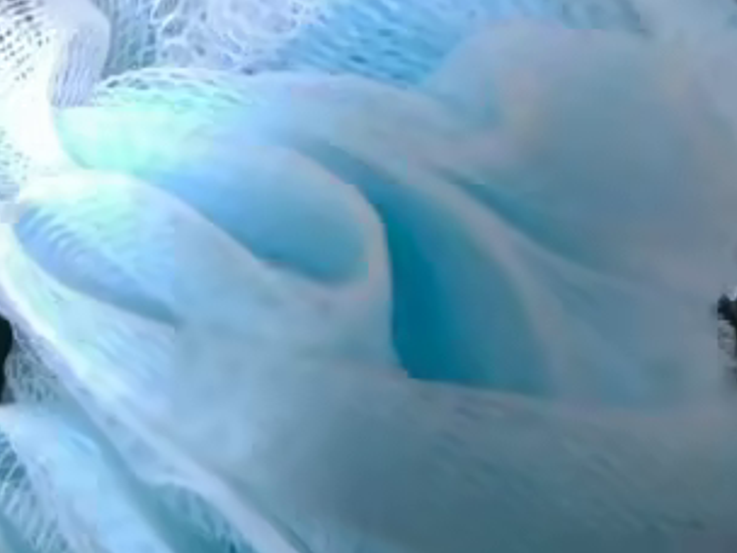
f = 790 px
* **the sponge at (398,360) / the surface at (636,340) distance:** 2.5 cm
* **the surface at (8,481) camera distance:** 7.3 cm
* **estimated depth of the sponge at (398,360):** 8.3 cm
